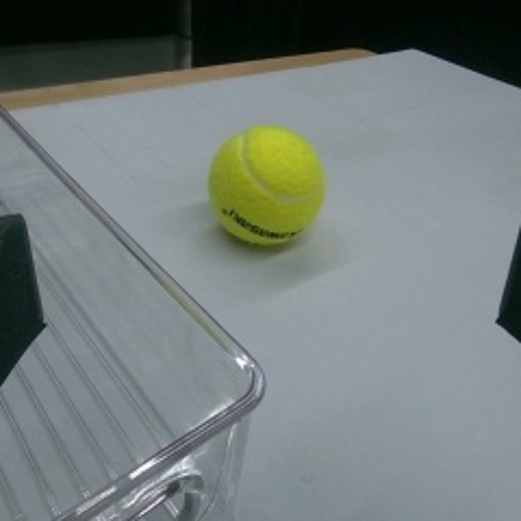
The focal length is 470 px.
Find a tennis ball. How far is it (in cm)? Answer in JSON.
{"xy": [268, 179], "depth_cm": 24.3}
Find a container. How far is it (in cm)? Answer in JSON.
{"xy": [107, 437], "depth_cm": 17.5}
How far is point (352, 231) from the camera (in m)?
0.30
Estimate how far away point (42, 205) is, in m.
0.23
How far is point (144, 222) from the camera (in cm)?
28.9
